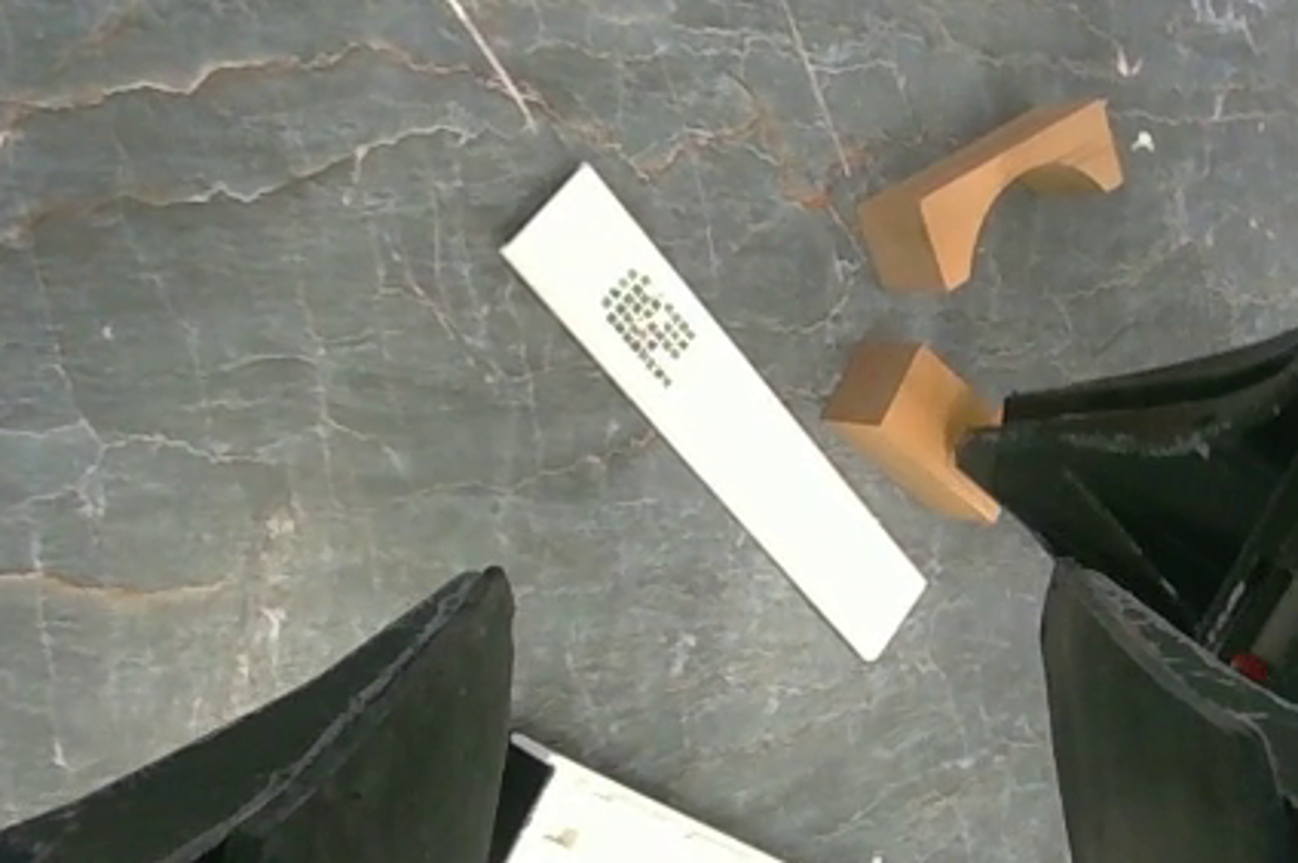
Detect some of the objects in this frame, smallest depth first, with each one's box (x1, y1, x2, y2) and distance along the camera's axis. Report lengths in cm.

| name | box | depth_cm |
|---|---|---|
| white rectangular board | [502, 165, 925, 661] | 29.5 |
| wooden arch block | [857, 98, 1124, 291] | 33.0 |

